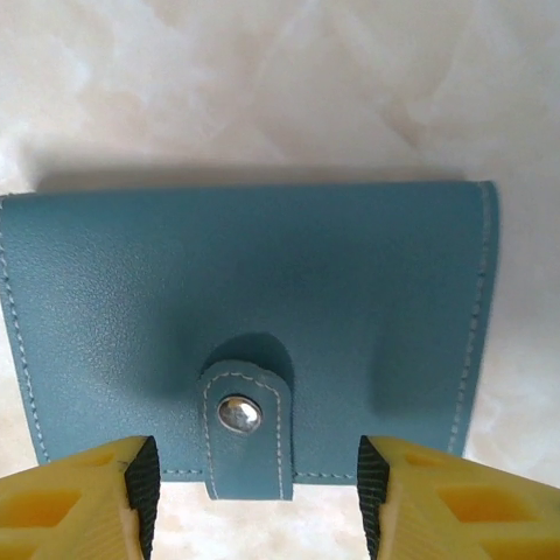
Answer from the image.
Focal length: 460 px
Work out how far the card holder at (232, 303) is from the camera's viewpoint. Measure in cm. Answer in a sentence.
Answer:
The z-distance from the camera to the card holder at (232, 303) is 9.6 cm.
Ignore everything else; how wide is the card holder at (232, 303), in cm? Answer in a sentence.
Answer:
The span of the card holder at (232, 303) from edge to edge is 10.4 cm.
